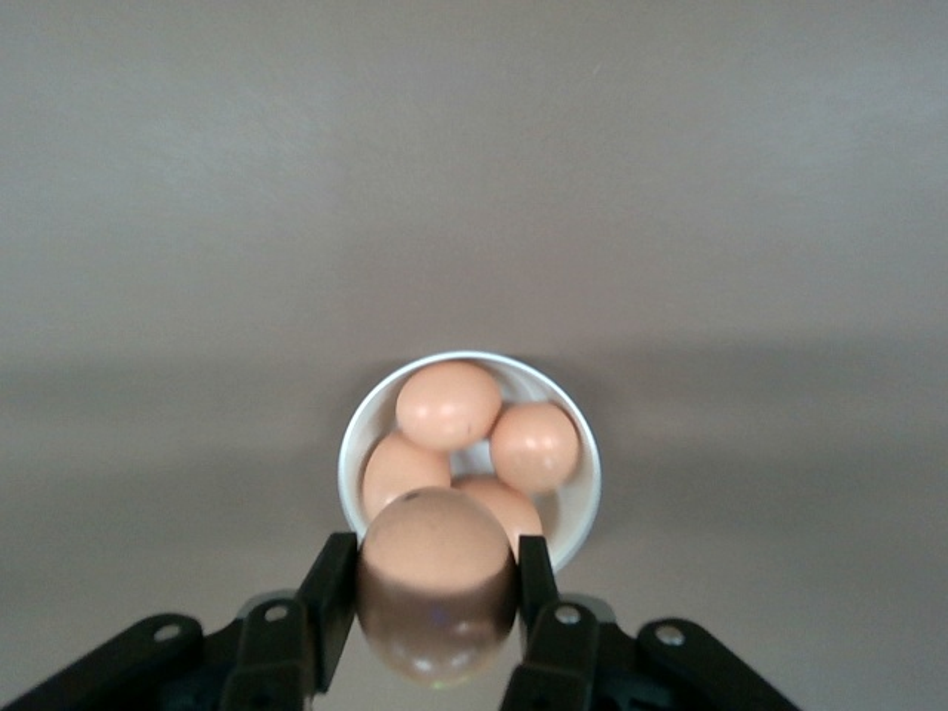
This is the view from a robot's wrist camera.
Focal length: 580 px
### Please work out how wide the egg at (449, 403) is.
About 43 mm

### Straight-line distance, the egg at (449, 403) to the white bowl at (568, 510)?
About 80 mm

